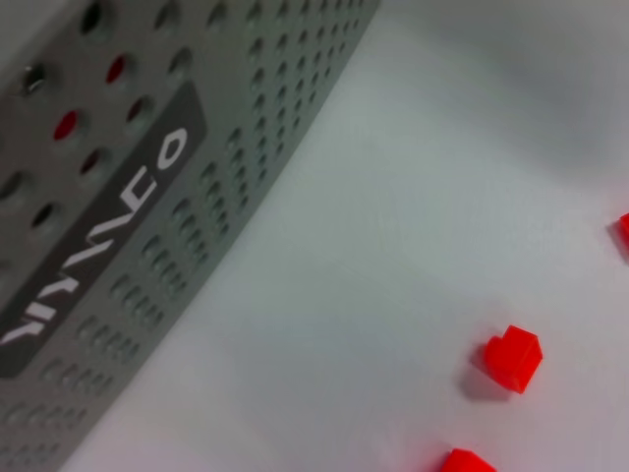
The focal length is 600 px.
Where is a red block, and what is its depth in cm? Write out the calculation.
Position in the image: (512, 358)
Edge pixels: (497, 382), (525, 331)
Apparent size = √((525 - 497)² + (382 - 331)²) = 58 px
Actual size ≈ 1.9 cm
Distance from the camera = focal length · actual size / apparent size = 600 · 1.9 / 58 = 19.7 cm
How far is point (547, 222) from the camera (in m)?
0.217
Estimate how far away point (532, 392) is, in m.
0.199
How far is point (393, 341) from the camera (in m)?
0.201
